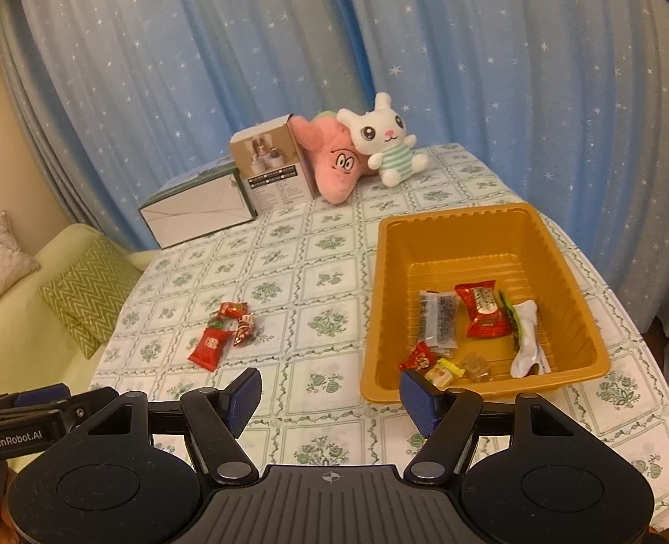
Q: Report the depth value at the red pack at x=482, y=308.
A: about 32.5 centimeters
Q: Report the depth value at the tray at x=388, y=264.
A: about 38.8 centimeters
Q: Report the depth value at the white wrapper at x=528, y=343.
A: about 28.0 centimeters
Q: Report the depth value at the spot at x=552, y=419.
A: about 6.7 centimeters
